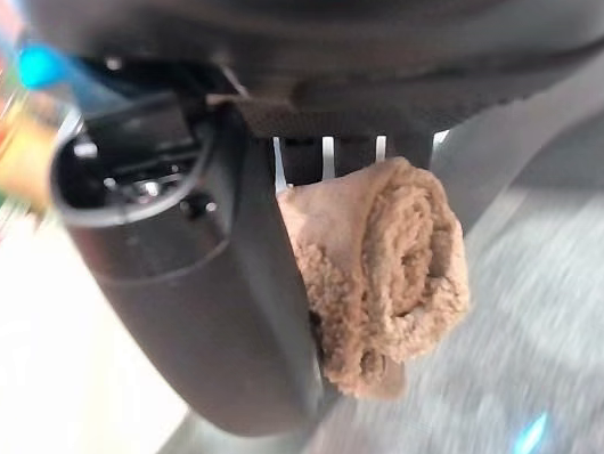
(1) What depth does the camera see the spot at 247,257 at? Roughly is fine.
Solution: 6cm
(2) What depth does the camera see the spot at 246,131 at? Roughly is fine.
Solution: 7cm
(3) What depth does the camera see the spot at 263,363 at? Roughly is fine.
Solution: 8cm
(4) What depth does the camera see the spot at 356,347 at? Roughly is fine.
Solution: 8cm
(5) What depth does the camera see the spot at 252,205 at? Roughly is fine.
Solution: 7cm
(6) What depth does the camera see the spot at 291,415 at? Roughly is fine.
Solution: 9cm
